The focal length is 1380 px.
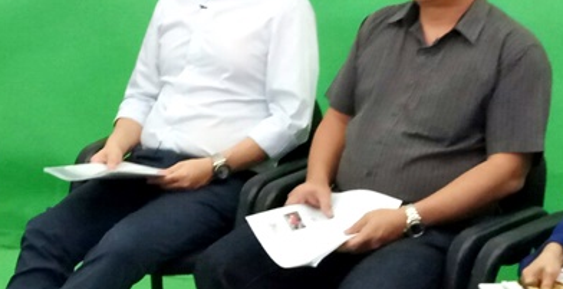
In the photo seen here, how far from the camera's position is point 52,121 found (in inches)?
178

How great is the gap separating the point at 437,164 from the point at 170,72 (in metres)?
0.87

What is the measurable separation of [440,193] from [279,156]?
589 millimetres

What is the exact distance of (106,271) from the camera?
119 inches

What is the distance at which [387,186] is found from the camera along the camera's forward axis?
3.05 metres

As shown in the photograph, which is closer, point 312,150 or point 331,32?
point 312,150

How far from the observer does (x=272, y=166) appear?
134 inches

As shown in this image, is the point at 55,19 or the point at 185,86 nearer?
the point at 185,86

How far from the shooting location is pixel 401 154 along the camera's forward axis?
303cm

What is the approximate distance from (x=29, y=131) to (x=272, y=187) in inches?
63.9

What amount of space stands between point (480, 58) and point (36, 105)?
1980 mm

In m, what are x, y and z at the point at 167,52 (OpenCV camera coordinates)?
(-0.30, -0.24, 3.57)

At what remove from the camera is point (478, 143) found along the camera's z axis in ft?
9.89

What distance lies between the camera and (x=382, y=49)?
3.14 metres

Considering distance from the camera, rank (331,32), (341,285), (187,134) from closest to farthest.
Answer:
(341,285), (187,134), (331,32)

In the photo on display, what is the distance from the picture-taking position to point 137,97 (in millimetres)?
3651

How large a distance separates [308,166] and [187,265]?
15.0 inches

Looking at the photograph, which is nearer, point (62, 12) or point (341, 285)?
point (341, 285)

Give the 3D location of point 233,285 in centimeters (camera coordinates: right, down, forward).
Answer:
(-10, 30, 293)

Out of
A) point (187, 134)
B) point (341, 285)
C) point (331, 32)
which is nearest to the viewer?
point (341, 285)

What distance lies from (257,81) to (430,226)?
69 cm

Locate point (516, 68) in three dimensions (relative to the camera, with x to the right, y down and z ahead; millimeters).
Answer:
(490, -160, 2942)

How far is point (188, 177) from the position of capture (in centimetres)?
323
